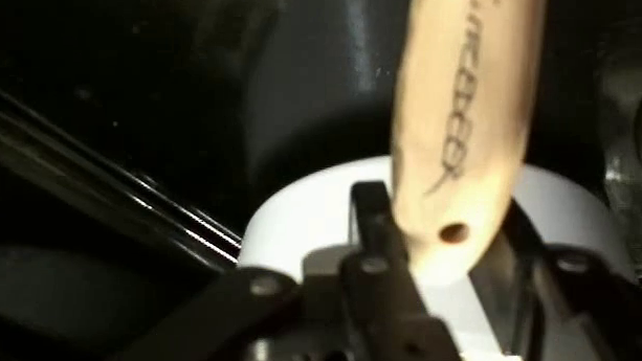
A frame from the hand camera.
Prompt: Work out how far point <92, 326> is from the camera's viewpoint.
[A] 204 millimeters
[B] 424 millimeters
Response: B

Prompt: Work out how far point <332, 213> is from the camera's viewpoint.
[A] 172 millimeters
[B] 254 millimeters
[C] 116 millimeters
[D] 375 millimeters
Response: D

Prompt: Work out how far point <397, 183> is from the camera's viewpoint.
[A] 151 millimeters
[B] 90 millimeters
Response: A

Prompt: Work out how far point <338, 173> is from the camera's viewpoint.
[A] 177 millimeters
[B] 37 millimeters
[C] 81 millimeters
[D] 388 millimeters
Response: D

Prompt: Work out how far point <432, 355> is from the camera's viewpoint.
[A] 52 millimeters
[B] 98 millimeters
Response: B

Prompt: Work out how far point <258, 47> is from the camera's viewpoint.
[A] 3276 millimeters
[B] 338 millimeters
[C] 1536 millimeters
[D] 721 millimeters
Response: B

